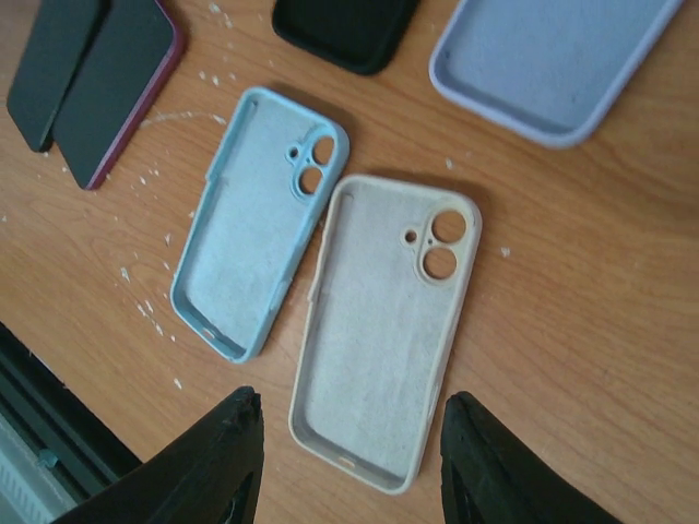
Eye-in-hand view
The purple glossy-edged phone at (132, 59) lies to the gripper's left.
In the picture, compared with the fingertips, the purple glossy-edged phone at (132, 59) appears higher.
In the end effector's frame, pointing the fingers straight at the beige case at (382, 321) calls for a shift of 0.6 inches to the right and 2.2 inches down.
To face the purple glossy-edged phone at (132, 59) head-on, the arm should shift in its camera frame up.
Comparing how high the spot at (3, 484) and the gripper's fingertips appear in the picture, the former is lower.
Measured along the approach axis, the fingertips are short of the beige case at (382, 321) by 4.4 inches.
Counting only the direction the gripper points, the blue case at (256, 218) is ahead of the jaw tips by 6.4 inches.
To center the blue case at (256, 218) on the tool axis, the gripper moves 2.3 inches to the left and 0.9 inches down.
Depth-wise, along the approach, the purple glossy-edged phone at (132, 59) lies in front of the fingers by 9.6 inches.
